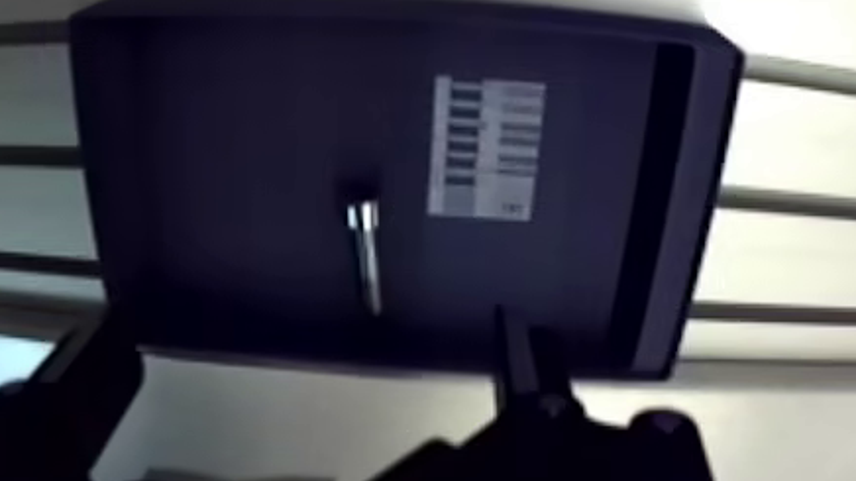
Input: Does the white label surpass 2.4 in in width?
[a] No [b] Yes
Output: [a] No
